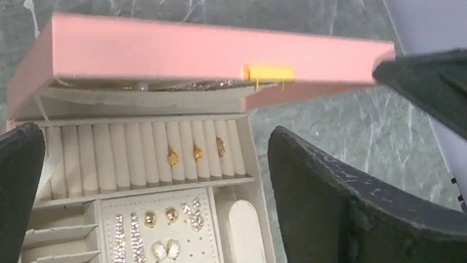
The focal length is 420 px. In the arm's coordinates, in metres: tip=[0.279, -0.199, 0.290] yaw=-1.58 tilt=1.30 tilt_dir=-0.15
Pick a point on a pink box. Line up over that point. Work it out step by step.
Pink box: pixel (156, 102)
Spot straight below the gripper: (24, 201)
Error right in the image ≈ 0.079 m
Error up in the image ≈ 0.076 m
Image right, in the arm's axes = (cos(yaw), sin(yaw)) = (cos(-1.58), sin(-1.58)) = (-0.009, -1.000)
Image up, in the arm's axes = (-sin(yaw), cos(yaw)) = (1.000, -0.009)
Move = error right * image right + error up * image up = 0.079 * (-0.009, -1.000) + 0.076 * (1.000, -0.009) = (0.075, -0.080) m
Goal = tip + move = (0.279, -0.199) + (0.075, -0.080) = (0.354, -0.279) m
Length of the move = sqrt(0.075^2 + (-0.080)^2) = 0.110 m
Lined up before moving (within 0.02 m)? 0.110 >= 0.02, so no
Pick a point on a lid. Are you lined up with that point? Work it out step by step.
Lid: pixel (107, 65)
Spot straight below the gripper: (24, 201)
Error right in the image ≈ -0.001 m
Error up in the image ≈ 0.047 m
Image right, in the arm's axes = (cos(yaw), sin(yaw)) = (cos(-1.58), sin(-1.58)) = (-0.009, -1.000)
Image up, in the arm's axes = (-sin(yaw), cos(yaw)) = (1.000, -0.009)
Move = error right * image right + error up * image up = -0.001 * (-0.009, -1.000) + 0.047 * (1.000, -0.009) = (0.047, 0.001) m
Goal = tip + move = (0.279, -0.199) + (0.047, 0.001) = (0.326, -0.198) m
Length of the move = sqrt(0.047^2 + 0.001^2) = 0.047 m
Lined up (within 0.02 m)? 0.047 >= 0.02, so no
